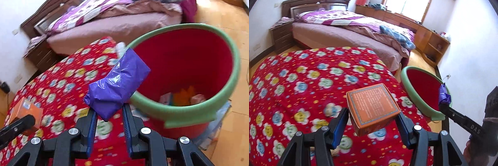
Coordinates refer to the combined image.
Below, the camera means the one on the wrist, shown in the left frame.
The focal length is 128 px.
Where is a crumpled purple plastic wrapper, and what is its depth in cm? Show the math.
Position in the image: (118, 85)
Edges: (107, 74), (129, 98)
Size in the image = √((129 − 107)² + (98 − 74)²) = 33 px
Physical size ≈ 3.0 cm
Distance = focal length × physical size / size in the image = 128 × 3.0 / 33 = 11.6 cm
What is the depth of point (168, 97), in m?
0.379
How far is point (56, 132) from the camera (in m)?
0.239
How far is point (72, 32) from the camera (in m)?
1.325
